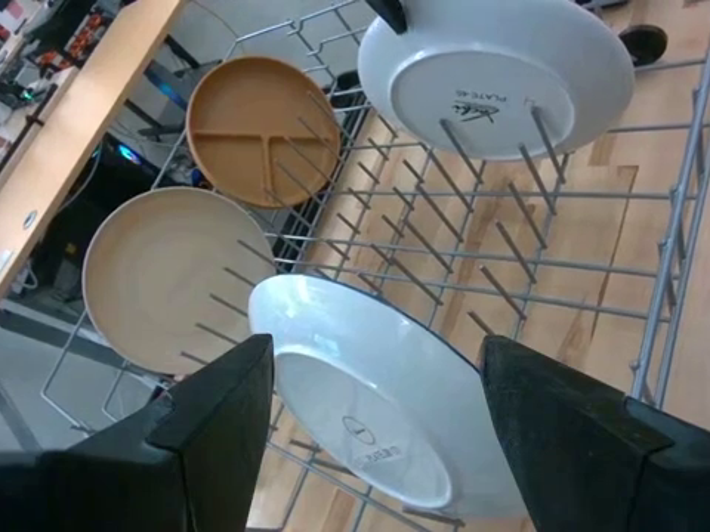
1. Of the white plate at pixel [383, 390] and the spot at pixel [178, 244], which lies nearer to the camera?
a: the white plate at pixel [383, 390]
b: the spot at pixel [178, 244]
a
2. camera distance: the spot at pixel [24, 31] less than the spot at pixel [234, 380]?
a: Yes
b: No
b
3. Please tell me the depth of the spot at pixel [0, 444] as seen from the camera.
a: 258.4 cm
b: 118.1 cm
a
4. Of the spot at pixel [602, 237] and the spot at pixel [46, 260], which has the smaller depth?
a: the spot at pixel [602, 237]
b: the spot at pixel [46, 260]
a
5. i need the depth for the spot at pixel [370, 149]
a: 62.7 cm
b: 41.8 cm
a
